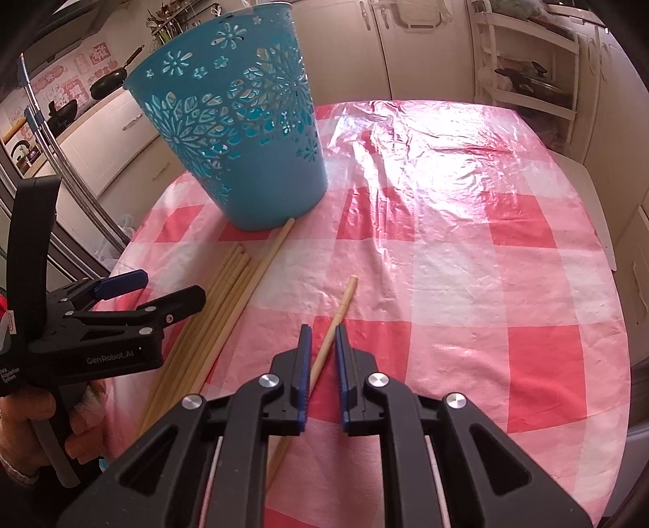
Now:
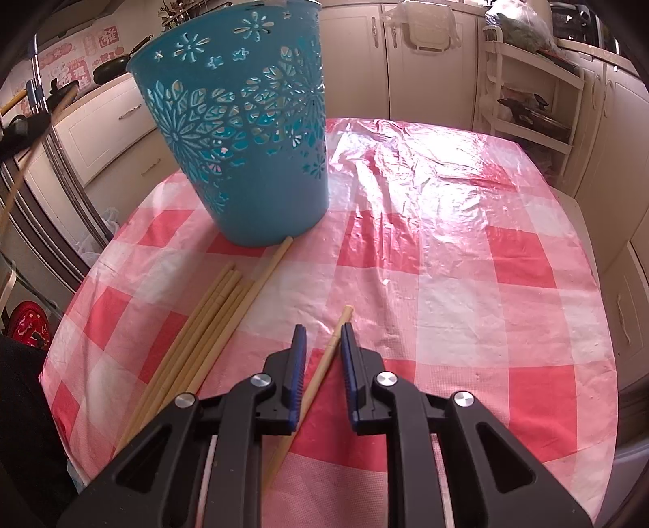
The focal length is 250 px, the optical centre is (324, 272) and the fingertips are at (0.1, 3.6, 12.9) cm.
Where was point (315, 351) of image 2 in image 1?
[317, 318]
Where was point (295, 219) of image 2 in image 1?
[295, 201]
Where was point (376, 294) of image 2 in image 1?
[372, 262]
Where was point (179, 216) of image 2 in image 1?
[191, 212]
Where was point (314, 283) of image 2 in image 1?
[315, 257]
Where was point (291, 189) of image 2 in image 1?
[287, 173]
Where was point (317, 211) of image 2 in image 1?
[316, 192]
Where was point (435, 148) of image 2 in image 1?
[430, 122]
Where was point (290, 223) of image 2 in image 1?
[290, 205]
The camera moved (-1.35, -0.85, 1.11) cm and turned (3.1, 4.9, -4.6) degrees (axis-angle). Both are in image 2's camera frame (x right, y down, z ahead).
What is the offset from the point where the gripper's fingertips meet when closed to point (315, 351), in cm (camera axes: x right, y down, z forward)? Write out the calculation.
In image 1: (317, 318)
Lens distortion: small
Without the rotation = (317, 318) rotated by (-3.1, -4.9, 4.6) degrees = (291, 331)
Disparity in x = 291 - 315 = -24 px
Pixels from centre = 291 - 324 = -33 px
Depth = (focal length × move right - pixels from centre × move ahead) / disparity = (250 × (-1.35) - (-33) × 1.11) / (-24) = (-337.5 - (-36.63)) / (-24) = -300.87 / (-24) = 12.5 cm
Right of the camera ≈ -0.5 cm
Down from the camera ≈ 4.1 cm
Offset = (right, down, depth) - fingertips = (-0.5, 4.1, 12.5) - (0.1, 3.6, 12.9) = (-0.6, 0.5, -0.4) cm
Between the fingers? yes
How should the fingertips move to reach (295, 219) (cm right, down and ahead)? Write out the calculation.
In image 1: (295, 201)
Lens distortion: small
Without the rotation = (295, 201) rotated by (-3.1, -4.9, 4.6) degrees = (279, 212)
Disparity in x = 279 - 295 = -16 px
Pixels from centre = 279 - 324 = -45 px
Depth = (focal length × move right - pixels from centre × move ahead) / disparity = (250 × (-1.35) - (-45) × 1.11) / (-16) = (-337.5 - (-49.95)) / (-16) = -287.55 / (-16) = 18.0 cm
Right of the camera = (x - centre x) × depth / focal length = (295 - 324) × 18.0 / 250 = -2.1 cm
Down from the camera = (y - centre y) × depth / focal length = (219 - 272) × 18.0 / 250 = -3.8 cm
Offset = (right, down, depth) - fingertips = (-2.1, -3.8, 18.0) - (0.1, 3.6, 12.9) = (-2.2, -7.4, 5.1) cm
Between the fingers? no
